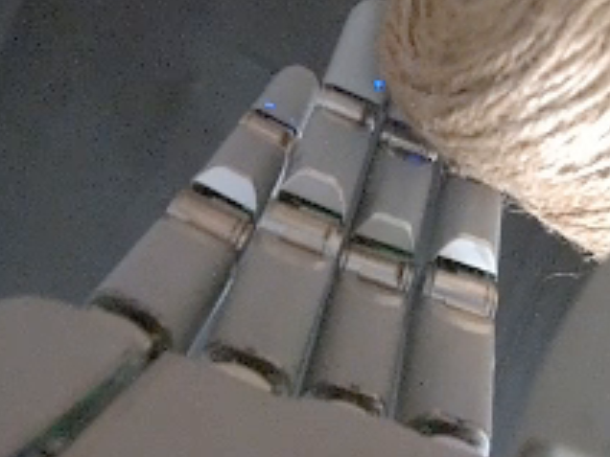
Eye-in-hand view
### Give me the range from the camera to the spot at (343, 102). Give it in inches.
5.4

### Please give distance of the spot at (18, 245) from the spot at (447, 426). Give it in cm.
36.1

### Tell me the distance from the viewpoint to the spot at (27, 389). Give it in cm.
6.9

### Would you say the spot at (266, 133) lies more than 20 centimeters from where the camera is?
no

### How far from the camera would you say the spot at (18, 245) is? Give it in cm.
40.8

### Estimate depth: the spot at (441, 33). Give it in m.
0.118

